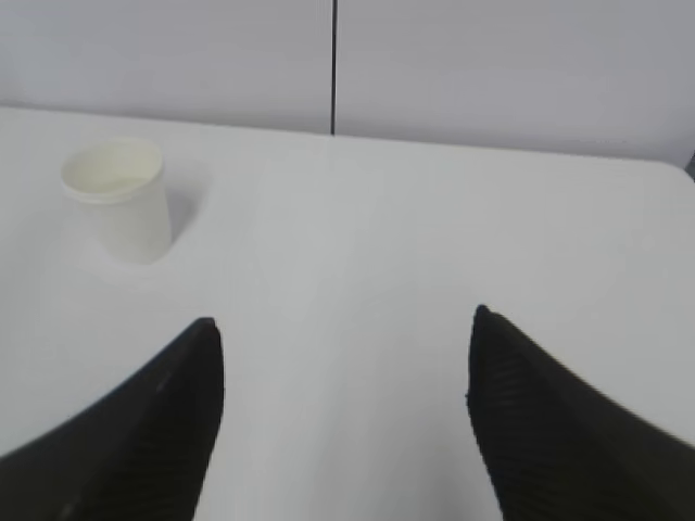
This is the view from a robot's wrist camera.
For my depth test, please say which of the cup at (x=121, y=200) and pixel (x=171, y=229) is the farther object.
pixel (x=171, y=229)
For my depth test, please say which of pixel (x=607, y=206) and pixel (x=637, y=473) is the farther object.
pixel (x=607, y=206)
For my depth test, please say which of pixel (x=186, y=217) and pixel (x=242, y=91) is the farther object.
pixel (x=242, y=91)
